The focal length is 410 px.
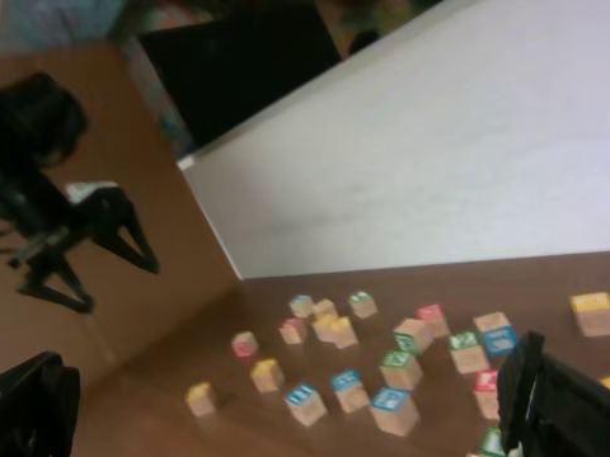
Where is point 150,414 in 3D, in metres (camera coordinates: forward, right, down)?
(0.647, -0.251, 0.302)

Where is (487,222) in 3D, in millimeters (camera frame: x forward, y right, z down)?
(658, 278, -9)

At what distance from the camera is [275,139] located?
869mm

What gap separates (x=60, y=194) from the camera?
1.266 ft

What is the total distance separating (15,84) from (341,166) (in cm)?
54.2

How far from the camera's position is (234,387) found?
620 millimetres

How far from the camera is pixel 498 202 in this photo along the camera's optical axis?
0.63 m

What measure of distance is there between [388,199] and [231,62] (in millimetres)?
745

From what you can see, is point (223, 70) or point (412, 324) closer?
point (412, 324)

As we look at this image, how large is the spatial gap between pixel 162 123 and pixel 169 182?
0.558 feet

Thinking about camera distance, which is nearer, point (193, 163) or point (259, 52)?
point (193, 163)

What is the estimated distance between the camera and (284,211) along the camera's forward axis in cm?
95.3

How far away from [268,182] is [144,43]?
0.52 m

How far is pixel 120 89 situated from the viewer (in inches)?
42.01

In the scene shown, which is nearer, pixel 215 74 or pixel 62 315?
pixel 62 315

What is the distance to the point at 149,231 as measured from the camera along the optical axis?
41.29 inches

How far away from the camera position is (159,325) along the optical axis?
102.1cm

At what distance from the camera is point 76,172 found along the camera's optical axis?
0.95 metres

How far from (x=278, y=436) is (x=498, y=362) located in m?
0.26

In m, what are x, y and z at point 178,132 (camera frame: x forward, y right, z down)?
(1.130, -0.356, -0.270)

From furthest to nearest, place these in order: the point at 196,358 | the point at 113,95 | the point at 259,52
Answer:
the point at 259,52
the point at 113,95
the point at 196,358

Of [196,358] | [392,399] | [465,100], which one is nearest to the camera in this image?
[392,399]

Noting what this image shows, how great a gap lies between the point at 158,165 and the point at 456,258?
789 millimetres
